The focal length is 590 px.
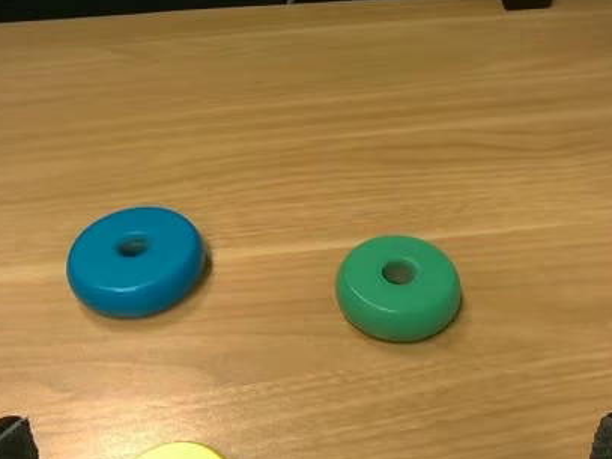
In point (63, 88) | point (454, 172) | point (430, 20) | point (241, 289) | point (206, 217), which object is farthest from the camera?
point (430, 20)

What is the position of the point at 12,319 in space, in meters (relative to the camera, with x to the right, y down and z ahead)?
(-0.140, 0.043, 0.280)

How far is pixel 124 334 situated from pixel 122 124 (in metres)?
0.194

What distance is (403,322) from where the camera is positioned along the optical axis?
253mm

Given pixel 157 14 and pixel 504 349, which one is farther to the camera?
pixel 157 14

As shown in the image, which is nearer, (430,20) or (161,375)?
(161,375)

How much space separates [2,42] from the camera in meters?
0.527

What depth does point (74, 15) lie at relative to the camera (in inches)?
23.95

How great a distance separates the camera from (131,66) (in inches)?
19.01

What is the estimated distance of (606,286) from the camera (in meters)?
0.287

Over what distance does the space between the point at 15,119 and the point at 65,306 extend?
202mm

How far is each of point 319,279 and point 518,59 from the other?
0.297 m

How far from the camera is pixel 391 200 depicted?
343mm

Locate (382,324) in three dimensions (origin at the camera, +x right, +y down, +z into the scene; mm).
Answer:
(33, 41, 255)

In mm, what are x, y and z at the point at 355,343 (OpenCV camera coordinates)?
(22, 52, 264)

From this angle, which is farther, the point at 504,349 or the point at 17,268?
the point at 17,268

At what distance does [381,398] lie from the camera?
0.793 ft

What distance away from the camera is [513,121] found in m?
0.406

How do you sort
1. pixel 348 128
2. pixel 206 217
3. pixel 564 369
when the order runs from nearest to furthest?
pixel 564 369
pixel 206 217
pixel 348 128

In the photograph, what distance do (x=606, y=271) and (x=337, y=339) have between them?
0.470ft

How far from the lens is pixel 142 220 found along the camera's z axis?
303 millimetres

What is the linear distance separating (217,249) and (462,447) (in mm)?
159

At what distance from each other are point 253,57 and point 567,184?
0.270 m
